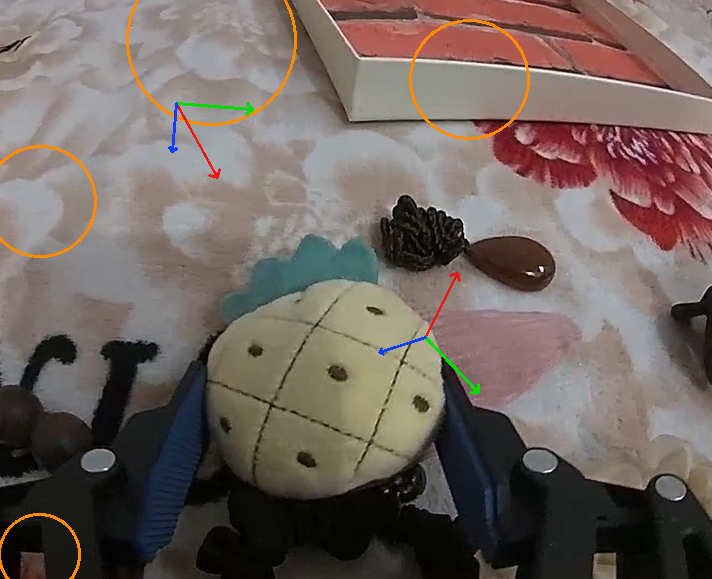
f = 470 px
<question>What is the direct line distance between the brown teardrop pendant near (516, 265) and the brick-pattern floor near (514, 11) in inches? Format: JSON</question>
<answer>{"estimate_in": 12.6}</answer>
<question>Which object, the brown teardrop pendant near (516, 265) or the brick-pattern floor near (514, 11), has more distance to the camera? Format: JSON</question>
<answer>{"estimate": "brick-pattern floor"}</answer>
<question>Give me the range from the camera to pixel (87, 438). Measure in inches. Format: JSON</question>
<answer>{"estimate_in": 4.4}</answer>
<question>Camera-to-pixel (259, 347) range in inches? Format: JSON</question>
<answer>{"estimate_in": 4.4}</answer>
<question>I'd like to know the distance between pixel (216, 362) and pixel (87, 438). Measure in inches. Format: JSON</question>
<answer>{"estimate_in": 1.9}</answer>
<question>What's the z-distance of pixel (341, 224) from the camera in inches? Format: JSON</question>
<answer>{"estimate_in": 7.2}</answer>
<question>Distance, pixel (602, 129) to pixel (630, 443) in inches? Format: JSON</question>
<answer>{"estimate_in": 8.1}</answer>
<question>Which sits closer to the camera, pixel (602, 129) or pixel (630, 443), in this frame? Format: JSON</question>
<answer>{"estimate": "pixel (630, 443)"}</answer>
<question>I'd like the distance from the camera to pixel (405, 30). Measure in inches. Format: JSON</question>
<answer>{"estimate_in": 11.5}</answer>
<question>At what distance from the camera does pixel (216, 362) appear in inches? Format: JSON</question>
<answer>{"estimate_in": 4.4}</answer>
